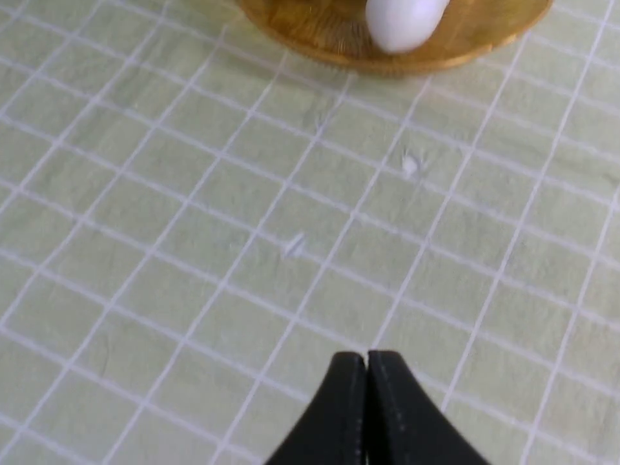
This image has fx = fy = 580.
range to pixel [369, 68]: 384mm.
far object pixel [566, 254] vs pixel [50, 53]: Pixel [50, 53].
pixel [323, 241] depth from viewpoint: 360mm.
sensor-to-pixel [232, 130] distance: 396mm.
distance from camera to pixel [578, 212]: 366mm.
line length pixel [566, 254] to pixel [229, 126]: 232mm.
